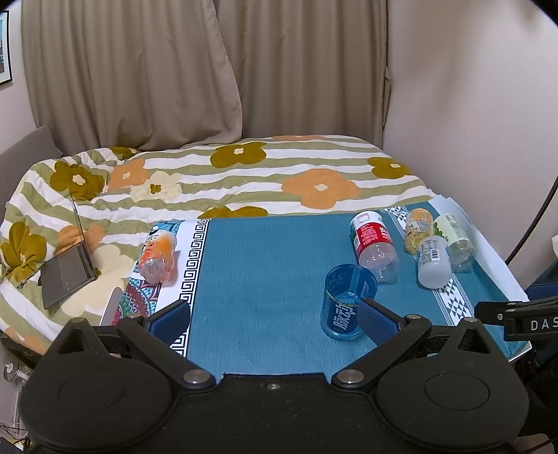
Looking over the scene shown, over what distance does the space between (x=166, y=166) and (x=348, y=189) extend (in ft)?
2.707

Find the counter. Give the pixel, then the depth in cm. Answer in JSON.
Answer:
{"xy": [262, 265], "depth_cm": 43.3}

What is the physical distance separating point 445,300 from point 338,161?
897 mm

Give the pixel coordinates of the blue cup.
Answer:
[345, 304]

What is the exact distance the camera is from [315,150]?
1.189 meters

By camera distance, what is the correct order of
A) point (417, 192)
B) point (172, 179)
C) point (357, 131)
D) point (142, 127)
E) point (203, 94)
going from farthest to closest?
point (357, 131) → point (142, 127) → point (203, 94) → point (172, 179) → point (417, 192)

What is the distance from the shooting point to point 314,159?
1118 mm

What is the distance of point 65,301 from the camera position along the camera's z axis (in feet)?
1.849

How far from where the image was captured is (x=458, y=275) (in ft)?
1.280

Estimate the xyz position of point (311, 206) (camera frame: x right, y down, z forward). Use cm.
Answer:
(12.6, -12.0, 87.5)

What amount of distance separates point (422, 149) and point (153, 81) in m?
1.460

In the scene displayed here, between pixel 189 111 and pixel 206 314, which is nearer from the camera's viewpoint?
pixel 206 314

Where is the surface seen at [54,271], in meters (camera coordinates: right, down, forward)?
(-0.747, 0.099, 0.646)

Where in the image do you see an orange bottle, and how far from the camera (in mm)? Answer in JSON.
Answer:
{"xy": [159, 257], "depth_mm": 376}

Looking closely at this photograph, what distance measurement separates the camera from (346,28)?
1058 millimetres

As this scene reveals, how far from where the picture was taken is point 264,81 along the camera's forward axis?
125.5 centimetres

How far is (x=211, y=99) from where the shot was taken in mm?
1215

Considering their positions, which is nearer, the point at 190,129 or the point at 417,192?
the point at 417,192

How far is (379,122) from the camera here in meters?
1.382

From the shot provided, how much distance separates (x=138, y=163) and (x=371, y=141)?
4.418 ft
